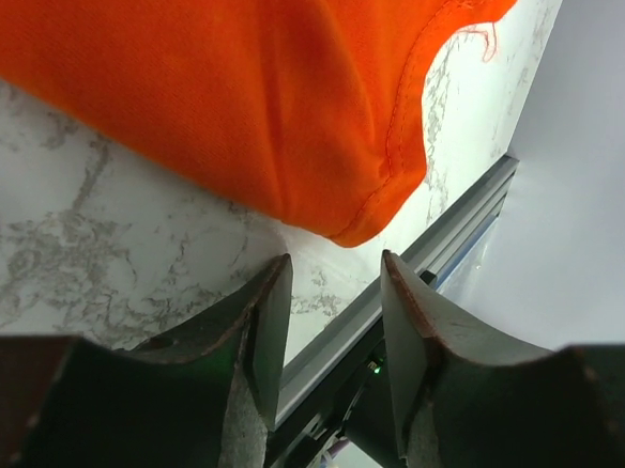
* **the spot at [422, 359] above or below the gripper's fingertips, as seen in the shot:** Below.
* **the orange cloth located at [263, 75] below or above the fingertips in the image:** Above.
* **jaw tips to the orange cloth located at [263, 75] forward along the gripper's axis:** 0.007m.
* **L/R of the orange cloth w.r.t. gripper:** Left.
